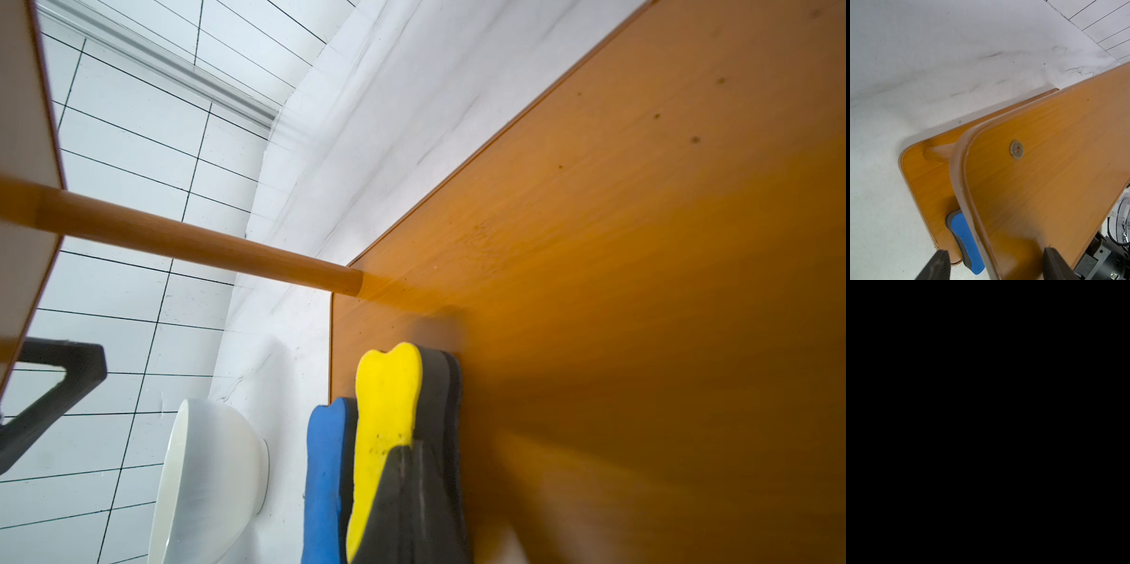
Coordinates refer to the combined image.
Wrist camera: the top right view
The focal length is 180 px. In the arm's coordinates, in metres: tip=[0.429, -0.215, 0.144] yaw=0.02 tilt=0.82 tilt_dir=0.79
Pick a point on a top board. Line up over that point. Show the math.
Top board: pixel (1073, 158)
Going straight down, the gripper lands at: (920, 210)
Error right in the image ≈ 0.050 m
Error up in the image ≈ 0.048 m
Image right, in the arm's axes = (cos(yaw), sin(yaw)) = (cos(0.02), sin(0.02)) = (1.000, 0.020)
Image up, in the arm's axes = (-sin(yaw), cos(yaw)) = (-0.020, 1.000)
Move = error right × image right + error up × image up = 0.050 × (1.000, 0.020) + 0.048 × (-0.020, 1.000) = (0.049, 0.049) m
New position = tip + move = (0.429, -0.215) + (0.049, 0.049) = (0.478, -0.166) m
Length of the move = √(0.049² + 0.049²) = 0.069 m
Lined up to begin with (within 0.02 m)? 0.069 ≥ 0.02, so no
